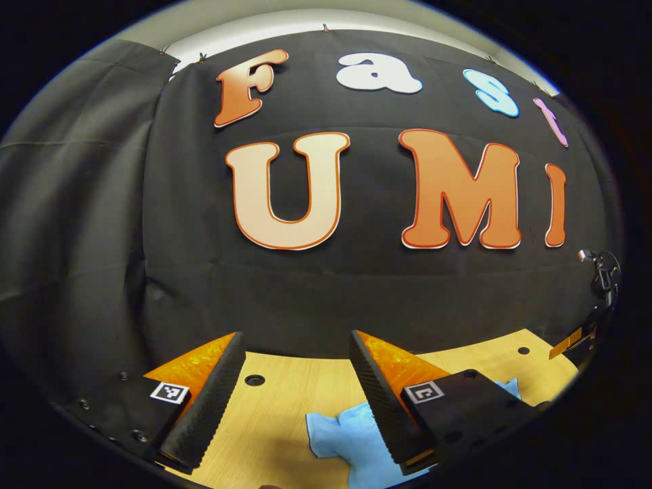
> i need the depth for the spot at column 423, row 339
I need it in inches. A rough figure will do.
21 inches
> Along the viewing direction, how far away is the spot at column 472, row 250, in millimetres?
431 millimetres
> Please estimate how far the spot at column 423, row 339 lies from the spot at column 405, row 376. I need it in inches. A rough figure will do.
22 inches
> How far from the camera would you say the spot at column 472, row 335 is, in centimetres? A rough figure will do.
49 centimetres
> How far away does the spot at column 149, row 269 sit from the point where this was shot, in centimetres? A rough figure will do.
48 centimetres
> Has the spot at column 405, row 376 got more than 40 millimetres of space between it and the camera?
yes
